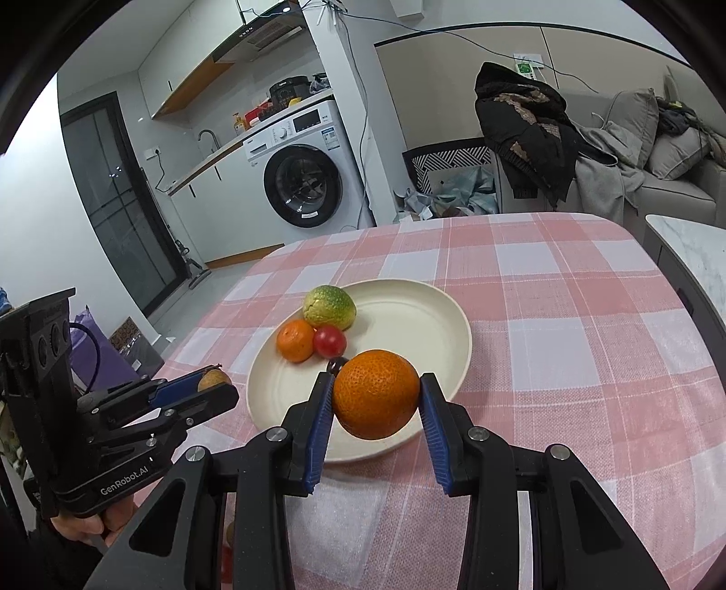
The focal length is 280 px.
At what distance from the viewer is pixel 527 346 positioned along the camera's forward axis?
0.668 ft

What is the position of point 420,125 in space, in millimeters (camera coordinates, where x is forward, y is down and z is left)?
(1600, -1304, -313)

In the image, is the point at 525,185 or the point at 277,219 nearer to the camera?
the point at 525,185

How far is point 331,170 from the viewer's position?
1.256 meters

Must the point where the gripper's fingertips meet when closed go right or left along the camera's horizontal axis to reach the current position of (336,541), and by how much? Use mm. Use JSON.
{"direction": "left", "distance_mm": 26}

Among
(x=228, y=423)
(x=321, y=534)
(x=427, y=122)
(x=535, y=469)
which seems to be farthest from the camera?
(x=427, y=122)

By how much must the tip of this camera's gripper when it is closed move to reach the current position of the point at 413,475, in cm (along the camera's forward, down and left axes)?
(2.6, 6.8, -2.3)

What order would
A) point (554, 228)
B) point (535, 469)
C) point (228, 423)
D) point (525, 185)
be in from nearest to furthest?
point (535, 469) → point (228, 423) → point (554, 228) → point (525, 185)

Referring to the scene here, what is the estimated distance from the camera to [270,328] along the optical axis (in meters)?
0.337

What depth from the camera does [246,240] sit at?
1872 mm

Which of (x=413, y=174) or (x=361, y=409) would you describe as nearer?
(x=361, y=409)

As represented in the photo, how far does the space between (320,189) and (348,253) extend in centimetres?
123.8

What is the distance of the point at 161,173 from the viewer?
1.669 metres

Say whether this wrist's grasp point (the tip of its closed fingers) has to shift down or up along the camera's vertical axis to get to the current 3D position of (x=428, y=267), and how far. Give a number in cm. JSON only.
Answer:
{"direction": "up", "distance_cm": 9.3}

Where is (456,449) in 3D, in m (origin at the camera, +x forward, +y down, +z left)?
(0.072, 0.040, -0.024)

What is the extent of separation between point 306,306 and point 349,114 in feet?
4.160

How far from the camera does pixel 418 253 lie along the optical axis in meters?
0.377

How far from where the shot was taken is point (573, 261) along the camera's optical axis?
0.266 meters

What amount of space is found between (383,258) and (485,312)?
0.626 ft

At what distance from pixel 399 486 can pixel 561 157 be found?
1.012m

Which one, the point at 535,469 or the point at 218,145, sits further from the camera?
the point at 218,145

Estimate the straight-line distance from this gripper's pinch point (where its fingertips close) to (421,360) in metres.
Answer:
0.102

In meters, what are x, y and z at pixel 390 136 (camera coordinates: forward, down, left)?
(1.320, -0.983, -0.080)

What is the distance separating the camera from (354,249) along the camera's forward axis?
448mm

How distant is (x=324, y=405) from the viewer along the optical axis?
0.097 metres

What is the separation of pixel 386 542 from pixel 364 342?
6.92 inches

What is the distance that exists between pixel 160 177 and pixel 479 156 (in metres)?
2.559
